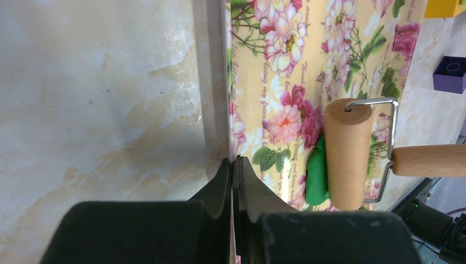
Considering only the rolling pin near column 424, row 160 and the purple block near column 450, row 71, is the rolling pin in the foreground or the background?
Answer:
the foreground
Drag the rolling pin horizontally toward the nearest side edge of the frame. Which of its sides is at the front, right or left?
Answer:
right
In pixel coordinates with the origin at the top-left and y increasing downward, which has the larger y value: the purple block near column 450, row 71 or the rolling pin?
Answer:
the rolling pin
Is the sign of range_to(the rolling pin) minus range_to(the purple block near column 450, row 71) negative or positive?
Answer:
negative
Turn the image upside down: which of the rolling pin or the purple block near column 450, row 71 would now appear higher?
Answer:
the rolling pin
